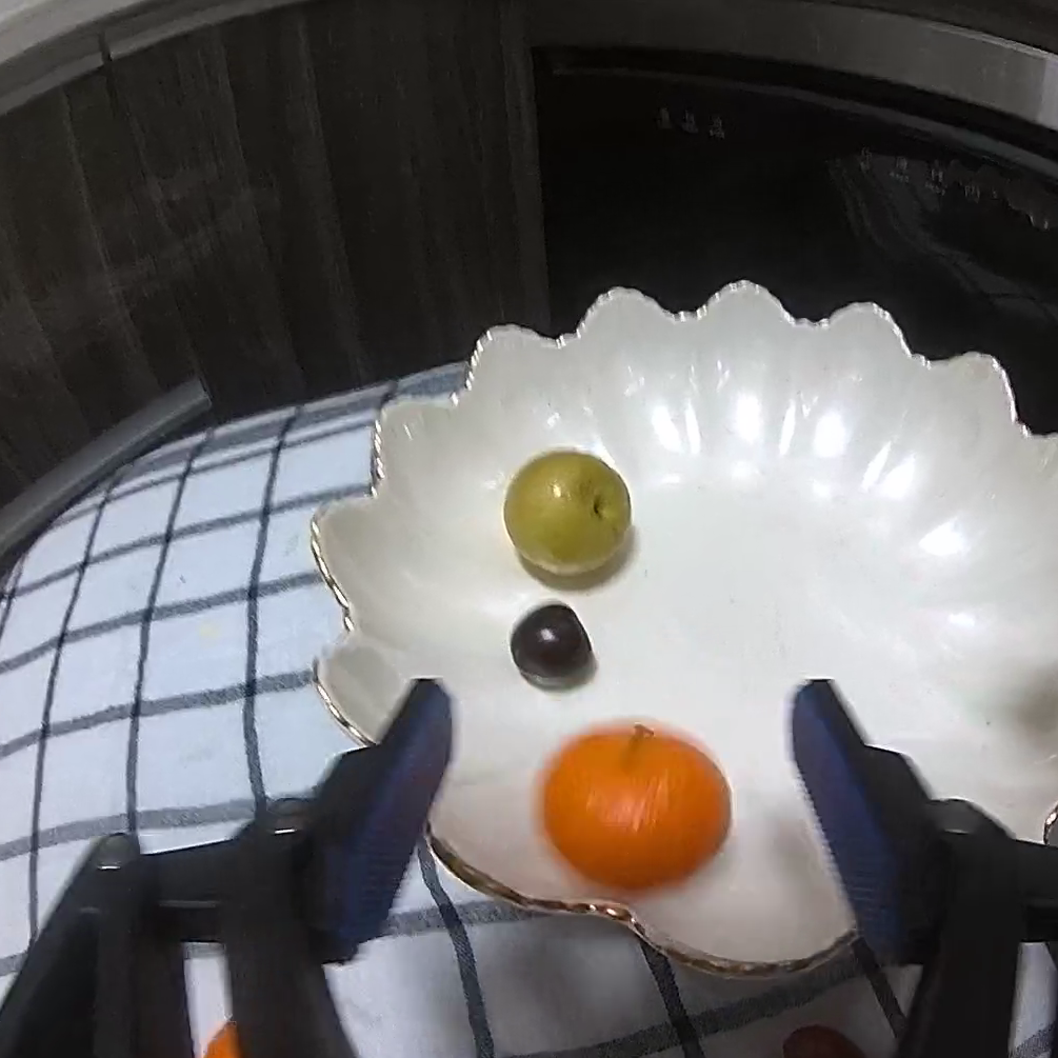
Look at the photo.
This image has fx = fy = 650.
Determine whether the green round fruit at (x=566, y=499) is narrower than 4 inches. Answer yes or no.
Yes.
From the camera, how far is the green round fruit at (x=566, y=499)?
9.2 inches.
